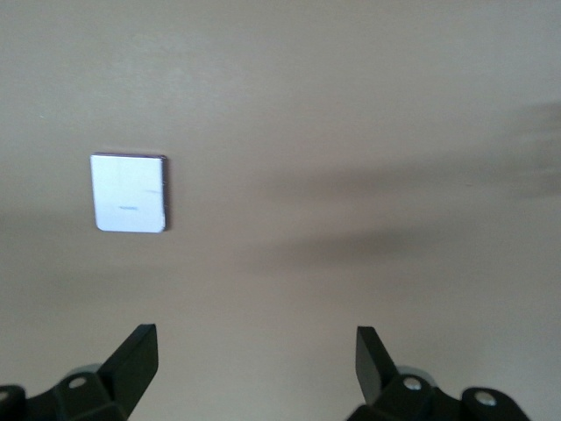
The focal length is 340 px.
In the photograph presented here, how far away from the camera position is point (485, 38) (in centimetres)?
34.2

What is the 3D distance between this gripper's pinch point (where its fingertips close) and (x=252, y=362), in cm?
31.2

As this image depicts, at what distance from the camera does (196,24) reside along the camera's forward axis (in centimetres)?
33.7

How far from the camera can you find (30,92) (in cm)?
35.2

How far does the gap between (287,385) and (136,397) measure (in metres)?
0.37

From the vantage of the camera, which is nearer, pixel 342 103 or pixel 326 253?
pixel 342 103

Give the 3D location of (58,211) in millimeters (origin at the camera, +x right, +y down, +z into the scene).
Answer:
(-258, 0, 386)

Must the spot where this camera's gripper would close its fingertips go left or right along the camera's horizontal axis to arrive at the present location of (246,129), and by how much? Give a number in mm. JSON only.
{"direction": "left", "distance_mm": 28}

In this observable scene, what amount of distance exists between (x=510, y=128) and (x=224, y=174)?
316 mm

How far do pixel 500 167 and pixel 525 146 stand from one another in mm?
33

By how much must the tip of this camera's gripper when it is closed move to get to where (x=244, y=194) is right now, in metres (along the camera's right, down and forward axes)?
(-0.033, -0.080, 0.219)

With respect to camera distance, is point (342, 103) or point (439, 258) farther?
point (439, 258)

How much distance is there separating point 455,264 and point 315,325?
0.19m

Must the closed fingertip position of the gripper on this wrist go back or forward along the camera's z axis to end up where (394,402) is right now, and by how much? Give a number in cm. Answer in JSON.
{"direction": "back", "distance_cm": 6.7}

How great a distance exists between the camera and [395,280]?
41.2 centimetres

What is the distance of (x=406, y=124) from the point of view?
1.193 feet

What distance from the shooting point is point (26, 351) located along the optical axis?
0.43 meters

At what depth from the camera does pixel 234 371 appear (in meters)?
0.45

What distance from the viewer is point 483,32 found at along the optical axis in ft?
1.12

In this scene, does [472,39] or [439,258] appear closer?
[472,39]

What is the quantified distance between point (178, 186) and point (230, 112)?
101mm

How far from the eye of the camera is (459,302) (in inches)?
16.58

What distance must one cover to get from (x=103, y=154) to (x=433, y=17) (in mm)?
367

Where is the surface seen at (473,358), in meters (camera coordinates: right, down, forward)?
(0.252, 0.193, 0.443)

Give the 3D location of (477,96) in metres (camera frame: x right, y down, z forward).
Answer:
(0.206, -0.123, 0.356)
